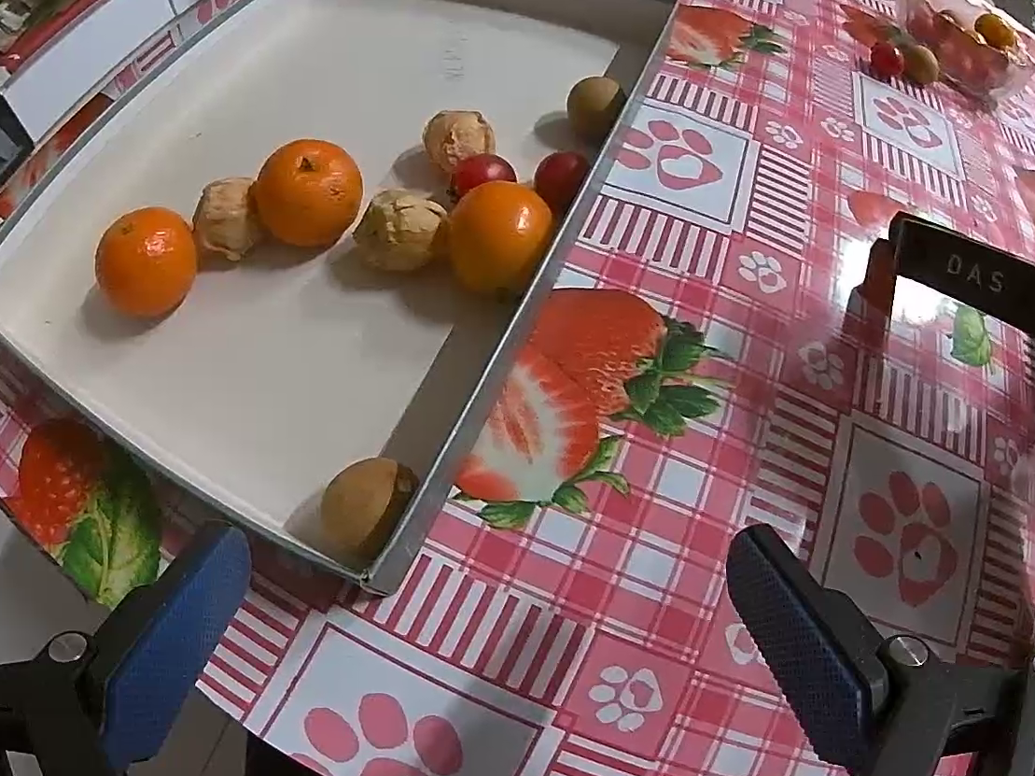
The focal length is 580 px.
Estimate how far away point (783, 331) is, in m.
0.182
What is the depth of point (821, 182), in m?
0.219
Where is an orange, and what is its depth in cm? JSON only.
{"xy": [145, 255], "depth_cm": 16.5}
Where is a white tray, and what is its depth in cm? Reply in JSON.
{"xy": [295, 364], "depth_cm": 17.8}
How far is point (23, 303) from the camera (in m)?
0.189
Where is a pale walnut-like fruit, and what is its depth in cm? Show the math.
Pixel: (398, 233)
Opposite edges: (359, 222), (444, 239)
Apparent span = √((444 − 359)² + (239 − 222)²) = 87 px
Physical span ≈ 2.8 cm
Distance from the camera = focal length × physical span ÷ apparent span = 580 × 2.8 ÷ 87 = 18.7 cm
